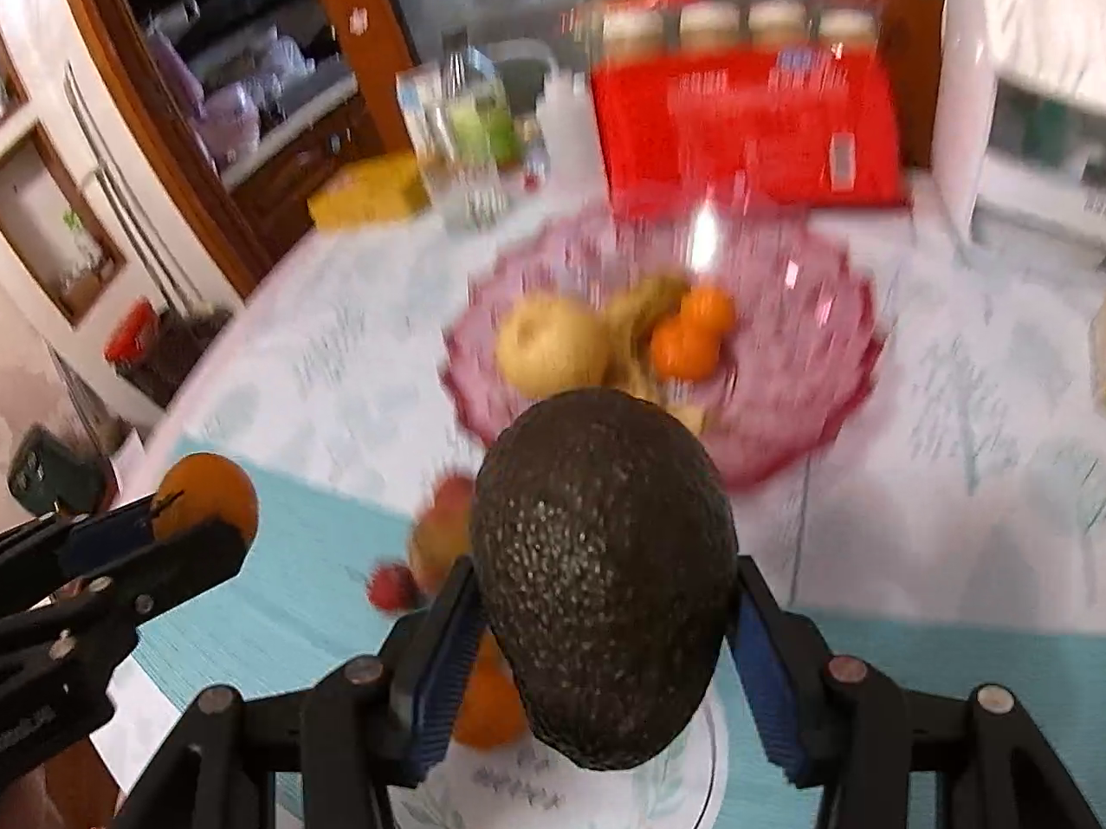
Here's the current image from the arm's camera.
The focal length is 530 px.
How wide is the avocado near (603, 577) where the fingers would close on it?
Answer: 0.050 metres.
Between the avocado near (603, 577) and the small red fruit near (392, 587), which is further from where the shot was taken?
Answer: The small red fruit.
